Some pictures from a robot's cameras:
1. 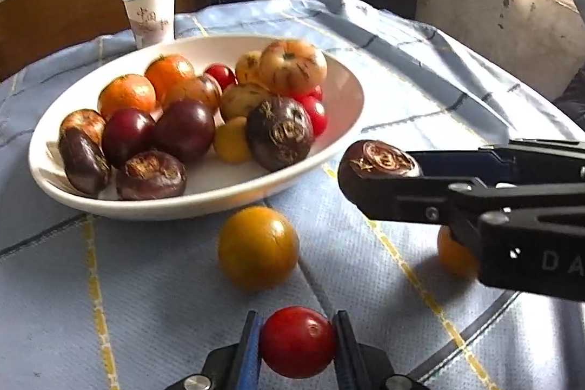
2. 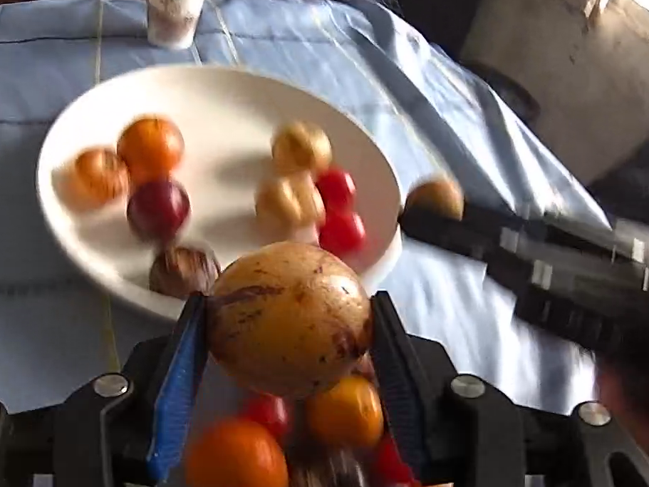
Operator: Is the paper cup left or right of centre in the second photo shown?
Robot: Left.
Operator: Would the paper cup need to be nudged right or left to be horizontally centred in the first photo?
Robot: Right.
